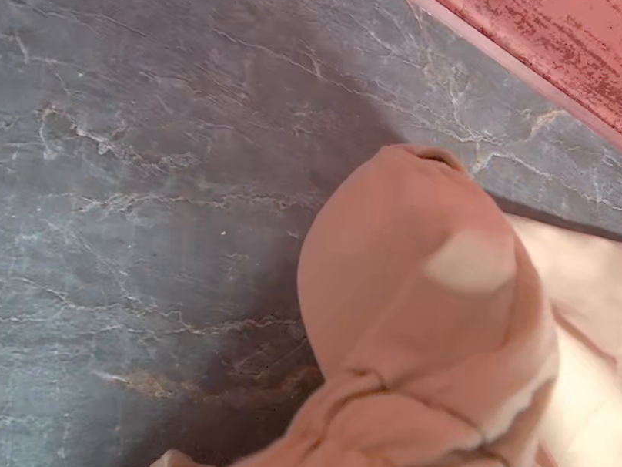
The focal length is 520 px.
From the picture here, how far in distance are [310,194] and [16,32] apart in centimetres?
17.9

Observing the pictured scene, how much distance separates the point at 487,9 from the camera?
0.405m

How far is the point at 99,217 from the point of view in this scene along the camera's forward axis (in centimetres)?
31.1

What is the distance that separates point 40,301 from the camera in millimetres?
297

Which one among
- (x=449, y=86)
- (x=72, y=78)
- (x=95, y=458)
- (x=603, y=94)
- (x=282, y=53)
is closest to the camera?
(x=95, y=458)

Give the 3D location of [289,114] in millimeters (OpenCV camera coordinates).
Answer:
(-11, -74, 349)

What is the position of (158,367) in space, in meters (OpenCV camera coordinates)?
(-0.078, 0.067, 0.304)

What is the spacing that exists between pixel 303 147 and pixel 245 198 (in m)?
0.050

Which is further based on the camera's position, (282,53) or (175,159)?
(282,53)

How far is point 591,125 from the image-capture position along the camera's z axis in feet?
1.373

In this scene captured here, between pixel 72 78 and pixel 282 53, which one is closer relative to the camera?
pixel 72 78

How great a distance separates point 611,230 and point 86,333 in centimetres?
38.8

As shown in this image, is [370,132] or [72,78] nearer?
[72,78]

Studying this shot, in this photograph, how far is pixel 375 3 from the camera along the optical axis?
383 millimetres

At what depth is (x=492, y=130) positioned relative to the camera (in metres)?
0.390

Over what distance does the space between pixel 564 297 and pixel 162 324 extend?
27.2 centimetres

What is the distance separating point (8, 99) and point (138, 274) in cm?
10.9

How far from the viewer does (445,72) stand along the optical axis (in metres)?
0.388

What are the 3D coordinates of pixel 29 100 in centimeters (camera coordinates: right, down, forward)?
(-14.6, -6.8, 31.3)

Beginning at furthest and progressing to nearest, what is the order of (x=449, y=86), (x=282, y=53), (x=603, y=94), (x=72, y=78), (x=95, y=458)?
1. (x=603, y=94)
2. (x=449, y=86)
3. (x=282, y=53)
4. (x=72, y=78)
5. (x=95, y=458)

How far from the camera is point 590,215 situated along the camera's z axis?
1.317 ft

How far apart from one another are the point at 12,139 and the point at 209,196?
0.329 feet

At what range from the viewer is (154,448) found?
0.297 m
